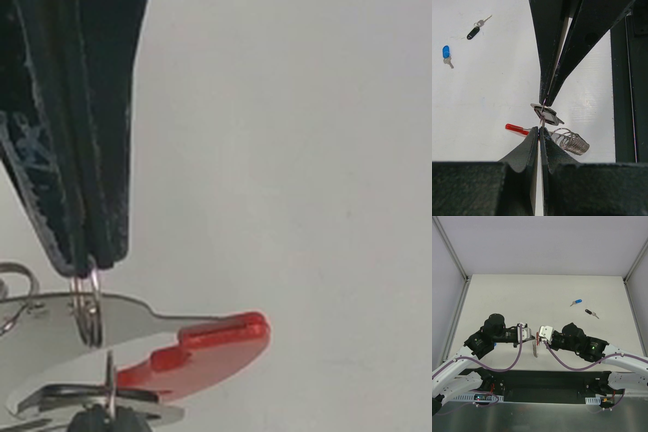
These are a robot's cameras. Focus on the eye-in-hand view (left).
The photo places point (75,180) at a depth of 126 millimeters.
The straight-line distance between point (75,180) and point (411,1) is 427 millimeters.
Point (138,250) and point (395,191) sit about 150 millimeters from each other.
